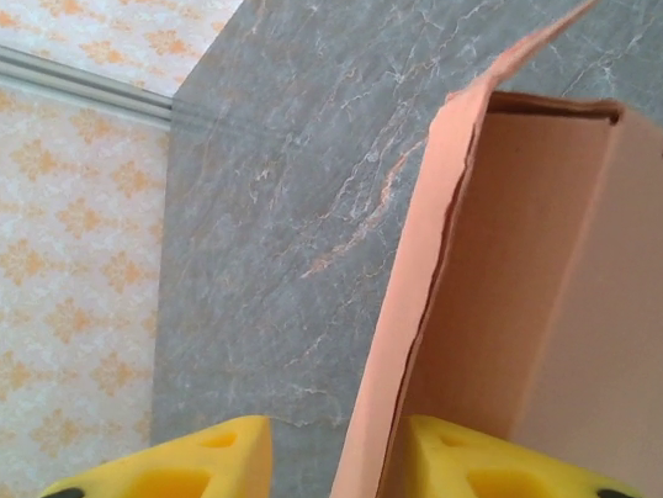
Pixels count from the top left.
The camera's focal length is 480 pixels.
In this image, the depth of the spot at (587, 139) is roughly 84 millimeters.
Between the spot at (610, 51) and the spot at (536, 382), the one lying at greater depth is the spot at (610, 51).
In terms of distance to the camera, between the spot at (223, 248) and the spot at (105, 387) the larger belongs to the spot at (105, 387).
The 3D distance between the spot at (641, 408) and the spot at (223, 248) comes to 402 millimeters.
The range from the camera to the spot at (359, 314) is 288 millimeters.
